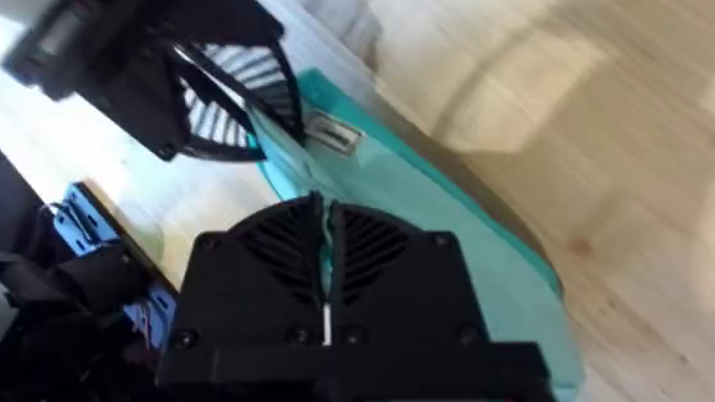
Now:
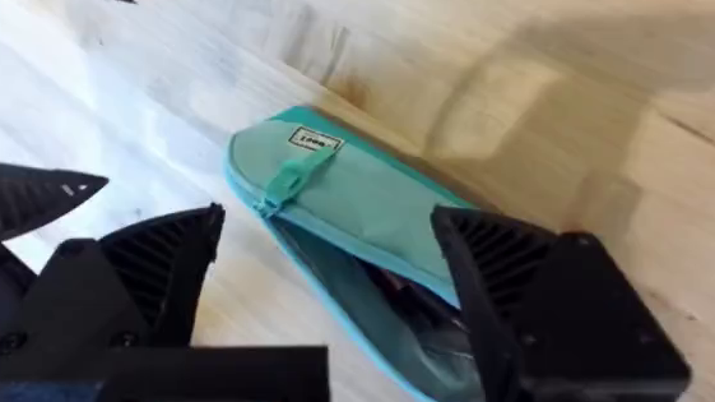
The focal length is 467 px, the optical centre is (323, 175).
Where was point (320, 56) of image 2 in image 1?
[344, 8]
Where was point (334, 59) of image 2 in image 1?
[359, 13]
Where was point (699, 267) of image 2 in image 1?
[705, 309]
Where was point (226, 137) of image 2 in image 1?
hidden
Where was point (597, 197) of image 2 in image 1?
[612, 215]
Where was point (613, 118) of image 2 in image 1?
[652, 133]
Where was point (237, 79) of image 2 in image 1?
hidden
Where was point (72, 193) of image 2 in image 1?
moved
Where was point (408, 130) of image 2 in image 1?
[423, 106]
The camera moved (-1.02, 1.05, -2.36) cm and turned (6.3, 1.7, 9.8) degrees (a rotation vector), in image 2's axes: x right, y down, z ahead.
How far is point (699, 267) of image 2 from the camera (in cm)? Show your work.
Match in image 1: (705, 309)
Lens distortion: small
Corrected for the turn = (705, 309) rotated by (-6.3, -1.7, -9.8) degrees = (715, 295)
Parallax in y = 295 − 267 = 28 px
Pixels from centre = 295 − 175 = 120 px
Depth = (focal length × move down − pixels from centre × move ahead) / parallax = (467 × 1.05 − 120 × (-2.36)) / 28 = (490.35 − (-283.2)) / 28 = 773.55 / 28 = 27.6 cm
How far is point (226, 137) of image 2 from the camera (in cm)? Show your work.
Match in image 1: hidden, so can't triangulate
Depth ≈ 39.4 cm
